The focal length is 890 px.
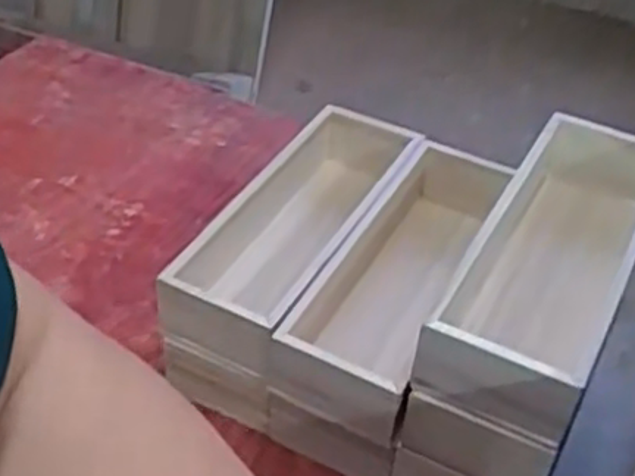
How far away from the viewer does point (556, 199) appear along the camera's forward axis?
2.494ft

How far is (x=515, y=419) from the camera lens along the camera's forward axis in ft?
1.875

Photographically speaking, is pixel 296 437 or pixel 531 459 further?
pixel 296 437

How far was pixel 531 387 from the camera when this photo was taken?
1.808 feet

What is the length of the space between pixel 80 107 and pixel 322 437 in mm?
596

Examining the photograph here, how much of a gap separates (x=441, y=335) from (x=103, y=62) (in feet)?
2.522

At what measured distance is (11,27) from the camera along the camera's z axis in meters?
1.863

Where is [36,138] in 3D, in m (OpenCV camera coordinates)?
(-0.327, -0.115, 1.028)

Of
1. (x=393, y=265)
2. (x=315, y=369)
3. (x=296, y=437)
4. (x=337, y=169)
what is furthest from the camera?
(x=337, y=169)

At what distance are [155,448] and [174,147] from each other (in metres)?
0.777

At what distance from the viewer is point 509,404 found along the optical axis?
566 mm

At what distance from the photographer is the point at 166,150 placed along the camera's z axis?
1.007 m

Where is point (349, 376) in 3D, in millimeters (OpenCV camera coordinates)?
(22, 95, 614)

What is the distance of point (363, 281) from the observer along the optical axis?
76.7 cm

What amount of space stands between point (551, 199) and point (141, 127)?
20.30 inches

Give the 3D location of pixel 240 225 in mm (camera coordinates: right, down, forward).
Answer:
(-64, -10, 744)

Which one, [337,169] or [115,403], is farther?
[337,169]

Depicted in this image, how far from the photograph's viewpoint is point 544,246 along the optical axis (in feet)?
2.406

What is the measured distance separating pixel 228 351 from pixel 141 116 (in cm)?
47.9

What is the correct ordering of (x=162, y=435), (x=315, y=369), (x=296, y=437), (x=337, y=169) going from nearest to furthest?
1. (x=162, y=435)
2. (x=315, y=369)
3. (x=296, y=437)
4. (x=337, y=169)

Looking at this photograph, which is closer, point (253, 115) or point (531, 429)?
point (531, 429)

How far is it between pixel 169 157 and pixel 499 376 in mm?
544

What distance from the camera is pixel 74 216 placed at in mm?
932
